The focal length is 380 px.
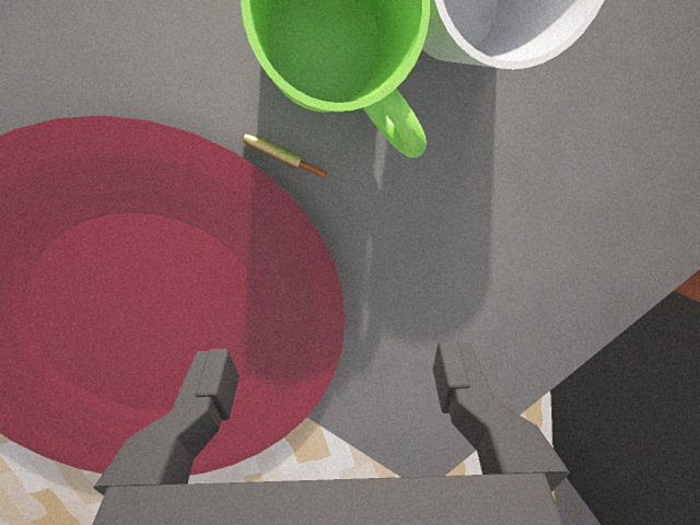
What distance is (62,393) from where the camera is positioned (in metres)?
0.269

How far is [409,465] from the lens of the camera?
0.346 metres

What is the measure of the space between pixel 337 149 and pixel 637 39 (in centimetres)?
19.8

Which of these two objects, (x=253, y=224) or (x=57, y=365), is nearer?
(x=253, y=224)

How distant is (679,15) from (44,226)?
1.336 ft

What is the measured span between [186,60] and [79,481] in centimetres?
33.1

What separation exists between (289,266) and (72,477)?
0.255 meters

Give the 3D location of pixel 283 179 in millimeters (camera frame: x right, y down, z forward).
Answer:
(-42, -52, 241)

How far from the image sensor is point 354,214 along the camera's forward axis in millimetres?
255

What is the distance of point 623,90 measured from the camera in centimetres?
24.7

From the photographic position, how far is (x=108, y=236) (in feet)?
0.776

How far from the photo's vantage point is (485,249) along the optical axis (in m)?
0.276

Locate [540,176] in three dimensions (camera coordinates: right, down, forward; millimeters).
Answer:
(131, -59, 261)

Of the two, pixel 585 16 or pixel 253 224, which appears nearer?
pixel 585 16

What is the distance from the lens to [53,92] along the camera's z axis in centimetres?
20.9

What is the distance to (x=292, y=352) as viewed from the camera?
0.904ft

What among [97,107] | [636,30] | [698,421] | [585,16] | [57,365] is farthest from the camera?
[698,421]
